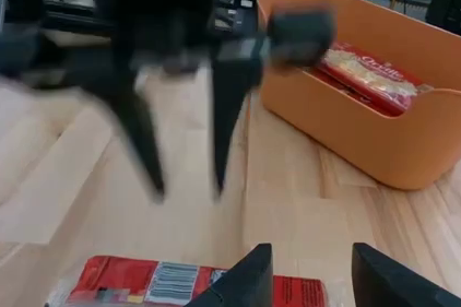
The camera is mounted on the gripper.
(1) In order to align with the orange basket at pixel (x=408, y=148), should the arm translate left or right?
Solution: Right.
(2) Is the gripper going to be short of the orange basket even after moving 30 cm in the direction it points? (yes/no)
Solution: No.
